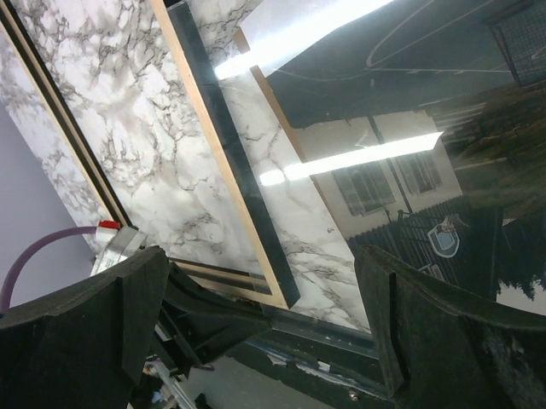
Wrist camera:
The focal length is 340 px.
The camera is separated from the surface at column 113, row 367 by 96 mm.
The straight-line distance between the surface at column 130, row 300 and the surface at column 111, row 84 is 331 mm.
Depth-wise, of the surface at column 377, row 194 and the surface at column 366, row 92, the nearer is the surface at column 366, row 92.
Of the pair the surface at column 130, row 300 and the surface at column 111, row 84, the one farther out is the surface at column 111, row 84.
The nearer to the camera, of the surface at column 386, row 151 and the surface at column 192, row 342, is the surface at column 386, row 151.
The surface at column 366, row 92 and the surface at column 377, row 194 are 65 mm apart.
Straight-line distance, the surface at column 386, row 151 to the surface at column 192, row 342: 254 mm.
